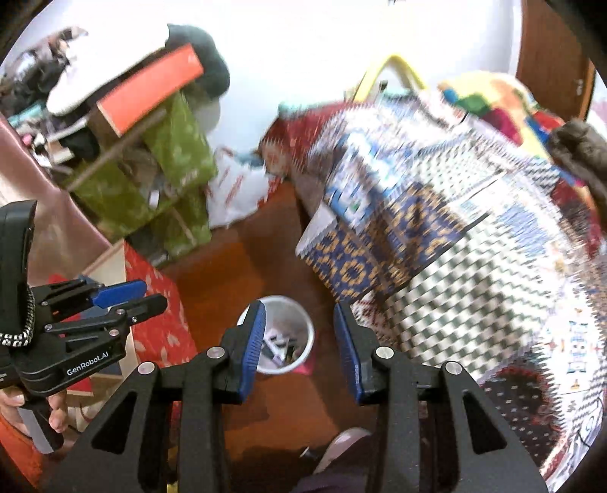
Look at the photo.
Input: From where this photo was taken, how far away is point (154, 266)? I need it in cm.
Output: 87.6 centimetres
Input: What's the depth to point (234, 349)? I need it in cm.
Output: 8.3 centimetres
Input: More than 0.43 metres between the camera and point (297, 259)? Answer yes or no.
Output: Yes
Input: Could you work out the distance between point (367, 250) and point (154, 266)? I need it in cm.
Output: 88.8 centimetres
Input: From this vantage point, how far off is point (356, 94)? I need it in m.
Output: 0.996 metres
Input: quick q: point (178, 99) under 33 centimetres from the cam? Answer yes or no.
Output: No
